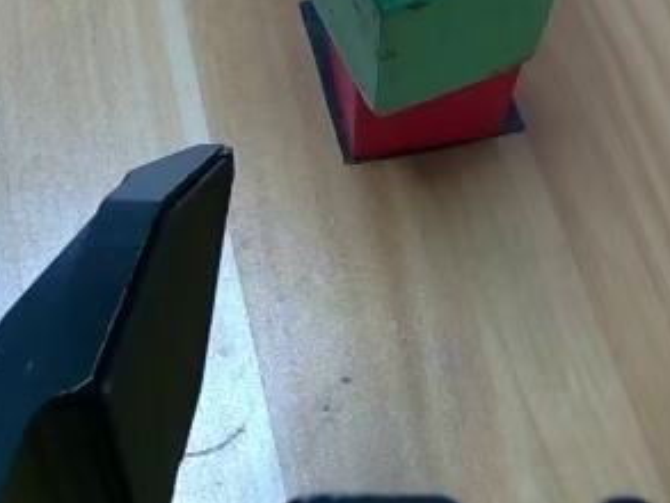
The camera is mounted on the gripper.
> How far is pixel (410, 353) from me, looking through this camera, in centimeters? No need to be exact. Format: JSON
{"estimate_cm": 21}
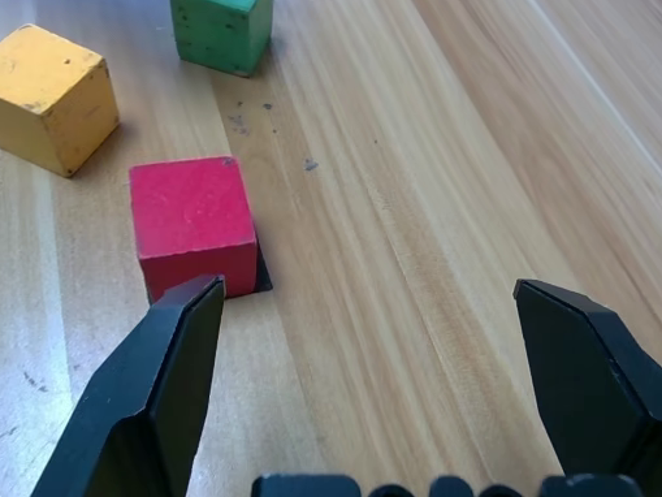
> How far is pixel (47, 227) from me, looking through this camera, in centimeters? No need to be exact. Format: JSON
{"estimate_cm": 21}
